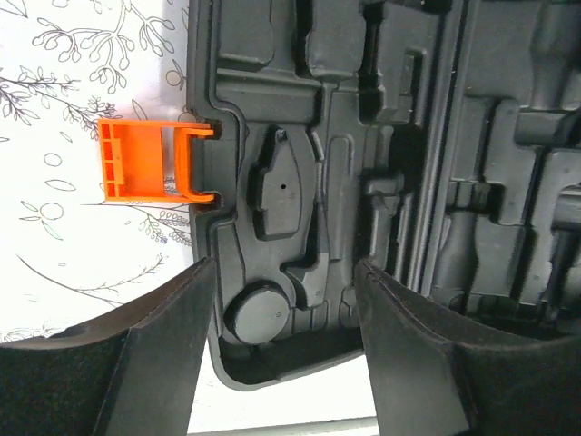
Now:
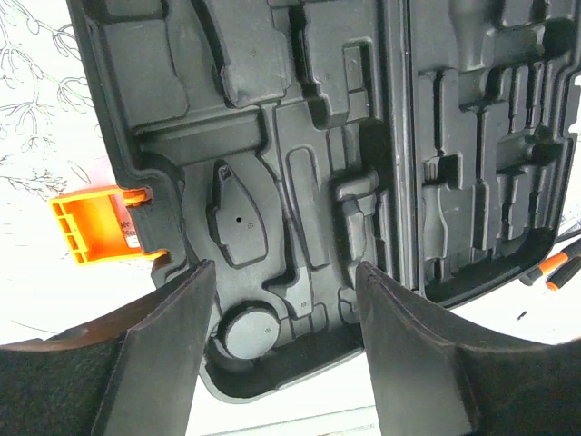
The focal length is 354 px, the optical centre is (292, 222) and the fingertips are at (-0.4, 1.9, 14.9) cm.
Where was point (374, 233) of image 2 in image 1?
[390, 234]
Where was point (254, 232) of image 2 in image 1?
[293, 204]
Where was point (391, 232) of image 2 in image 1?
[408, 235]
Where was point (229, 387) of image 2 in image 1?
[231, 371]
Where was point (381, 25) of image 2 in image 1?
[439, 42]
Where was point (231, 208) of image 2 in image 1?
[280, 173]
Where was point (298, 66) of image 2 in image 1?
[364, 57]
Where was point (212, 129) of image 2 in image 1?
[275, 93]
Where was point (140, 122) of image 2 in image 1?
[229, 54]
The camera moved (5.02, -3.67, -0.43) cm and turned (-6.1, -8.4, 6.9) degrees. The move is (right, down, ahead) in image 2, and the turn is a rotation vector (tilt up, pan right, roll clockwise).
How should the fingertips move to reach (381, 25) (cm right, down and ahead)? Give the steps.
In image 1: (439, 42)
Lens distortion: small
Without the rotation = (439, 42) rotated by (6.1, 8.4, -6.9) degrees = (488, -47)
Disparity in x = 488 − 381 = 107 px
Pixels from centre = 488 − 292 = 196 px
Depth = (focal length × move right − pixels from centre × move ahead) / disparity = (354 × 5.02 − 196 × (-0.43)) / 107 = (1777.08 − (-84.28)) / 107 = 1861.36 / 107 = 17.4 cm
Right of the camera = (x − centre x) × depth / focal length = (381 − 292) × 17.4 / 354 = 4.4 cm
Down from the camera = (y − centre y) × depth / focal length = (25 − 222) × 17.4 / 354 = -9.7 cm
From the fingertips = (right, down, depth) − fingertips = (4.4, -9.7, 17.4) − (-0.4, 1.9, 14.9) = (4.8, -11.6, 2.5) cm
Between the fingers? no
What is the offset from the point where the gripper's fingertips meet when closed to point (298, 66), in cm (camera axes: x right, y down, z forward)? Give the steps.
In image 1: (364, 57)
Lens distortion: small
Without the rotation = (364, 57) rotated by (6.1, 8.4, -6.9) degrees = (401, -11)
Disparity in x = 401 − 298 = 103 px
Pixels from centre = 401 − 292 = 109 px
Depth = (focal length × move right − pixels from centre × move ahead) / disparity = (354 × 5.02 − 109 × (-0.43)) / 103 = (1777.08 − (-46.87)) / 103 = 1823.95 / 103 = 17.7 cm
Right of the camera = (x − centre x) × depth / focal length = (298 − 292) × 17.7 / 354 = 0.3 cm
Down from the camera = (y − centre y) × depth / focal length = (66 − 222) × 17.7 / 354 = -7.8 cm
From the fingertips = (right, down, depth) − fingertips = (0.3, -7.8, 17.7) − (-0.4, 1.9, 14.9) = (0.7, -9.7, 2.8) cm
Between the fingers? no
